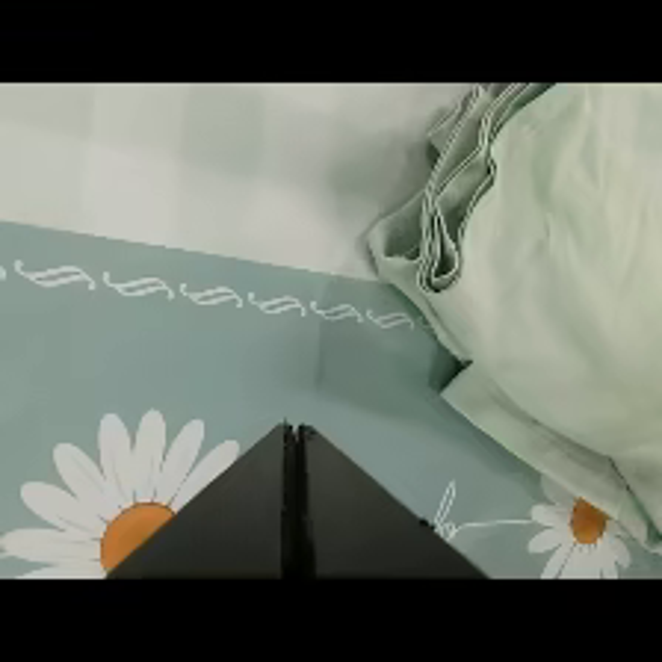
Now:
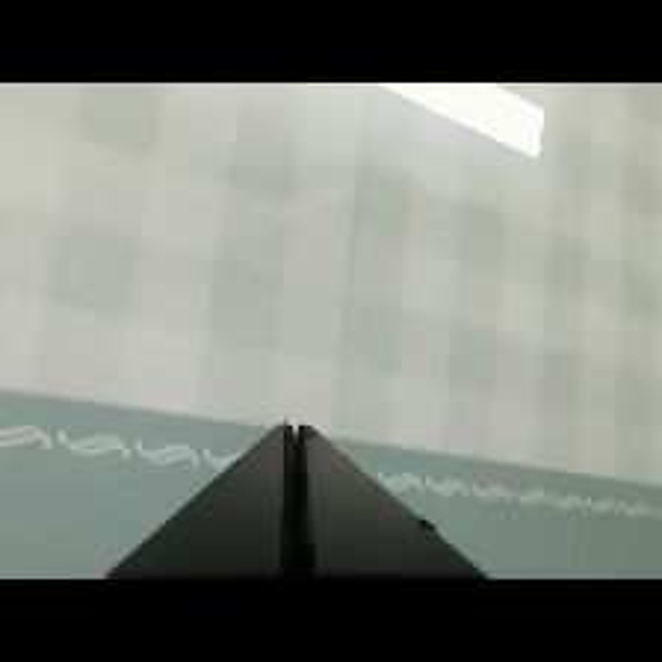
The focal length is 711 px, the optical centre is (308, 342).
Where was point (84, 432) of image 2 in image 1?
[44, 266]
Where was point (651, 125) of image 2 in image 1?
out of view
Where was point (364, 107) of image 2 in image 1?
out of view
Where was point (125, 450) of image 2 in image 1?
[92, 286]
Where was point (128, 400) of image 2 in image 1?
[92, 231]
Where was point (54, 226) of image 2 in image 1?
out of view
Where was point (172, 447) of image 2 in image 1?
[144, 283]
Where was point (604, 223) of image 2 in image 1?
out of view
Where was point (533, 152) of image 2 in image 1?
out of view
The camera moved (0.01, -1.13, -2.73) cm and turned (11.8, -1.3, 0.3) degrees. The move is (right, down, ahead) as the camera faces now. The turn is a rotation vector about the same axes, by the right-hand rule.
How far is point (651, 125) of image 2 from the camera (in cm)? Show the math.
In image 1: out of view, so can't triangulate
Depth ≈ 55.8 cm
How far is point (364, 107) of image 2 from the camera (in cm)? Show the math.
In image 1: out of view, so can't triangulate
Depth ≈ 41.7 cm
